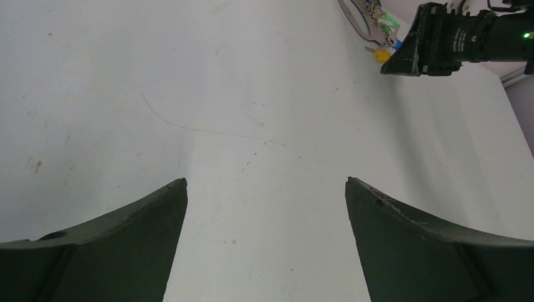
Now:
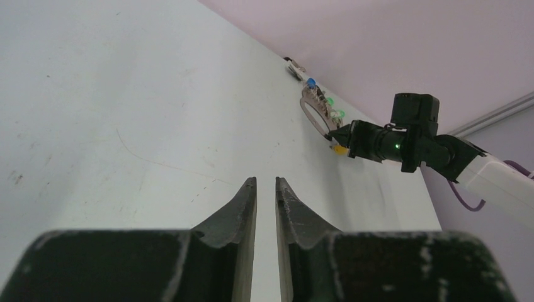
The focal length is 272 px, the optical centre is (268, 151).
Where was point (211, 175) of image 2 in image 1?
[262, 137]
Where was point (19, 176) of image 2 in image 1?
[37, 163]
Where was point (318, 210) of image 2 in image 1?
[392, 166]
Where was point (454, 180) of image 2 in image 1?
moved
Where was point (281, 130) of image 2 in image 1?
[339, 71]
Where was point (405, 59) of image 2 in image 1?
out of view
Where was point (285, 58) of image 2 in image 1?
out of view
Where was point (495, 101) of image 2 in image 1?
out of view
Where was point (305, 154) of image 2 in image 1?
[370, 98]
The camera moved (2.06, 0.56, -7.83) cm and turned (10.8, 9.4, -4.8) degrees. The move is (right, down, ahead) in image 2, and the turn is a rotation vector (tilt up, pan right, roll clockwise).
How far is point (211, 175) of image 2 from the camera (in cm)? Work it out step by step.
Same point in image 1: (262, 137)
Lens distortion: small
With the camera's turn undone = (262, 137) rotated by (-10.8, -9.4, 4.8) degrees = (216, 186)
Disparity in y = 186 - 175 = 11 px
Pixels from centre = 186 - 151 = 35 px
Depth = (focal length * move down - pixels from centre * move ahead) / disparity = (272 * 0.56 - 35 * (-7.83)) / 11 = (152.32 - (-274.05)) / 11 = 426.37 / 11 = 38.8 cm
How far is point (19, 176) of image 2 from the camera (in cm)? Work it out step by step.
Same point in image 1: (37, 163)
Lens distortion: small
With the camera's turn undone = (37, 163) rotated by (-10.8, -9.4, 4.8) degrees = (-63, 197)
Disparity in x = -63 - 19 = -82 px
Pixels from centre = -63 - 268 = -331 px
Depth = (focal length * move right - pixels from centre * move ahead) / disparity = (272 * 2.06 - (-331) * (-7.83)) / (-82) = (560.32 - 2591.73) / (-82) = -2031.41 / (-82) = 24.8 cm
